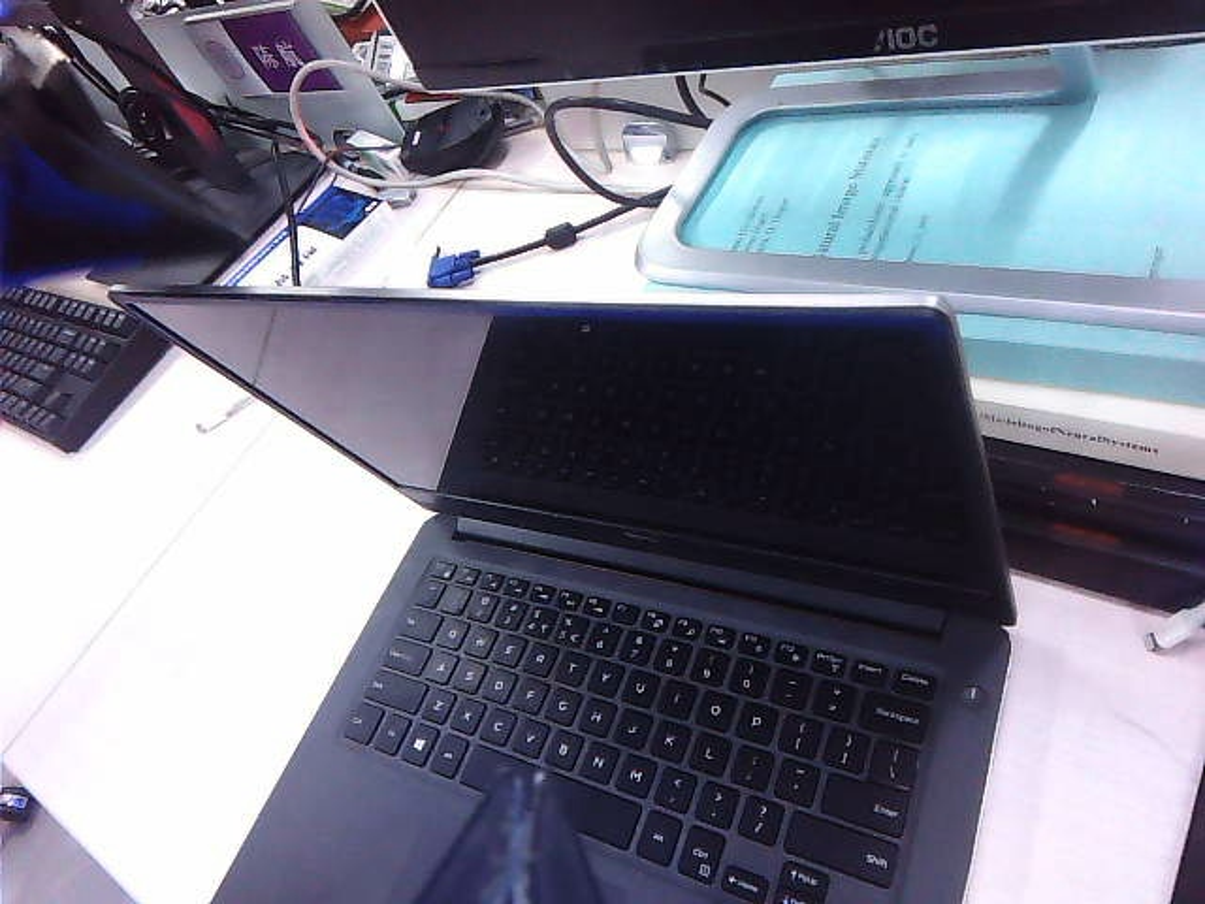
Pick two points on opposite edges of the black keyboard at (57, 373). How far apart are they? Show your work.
Actual size ≈ 13.0 cm
Edges: (28, 430), (93, 304)
Size in the image = √((93 − 28)² + (430 − 304)²) = 142 px
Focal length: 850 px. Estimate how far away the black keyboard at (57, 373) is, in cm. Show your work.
Depth = focal length × actual size ÷ size in the image = 850 × 13.0 ÷ 142 = 77.8 cm
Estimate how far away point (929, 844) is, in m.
0.316
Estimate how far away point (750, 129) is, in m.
0.473
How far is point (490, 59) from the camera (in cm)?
42.5
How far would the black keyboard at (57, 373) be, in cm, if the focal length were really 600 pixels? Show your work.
Depth = focal length × actual size ÷ size in the image = 600 × 13.0 ÷ 142 = 54.9 cm
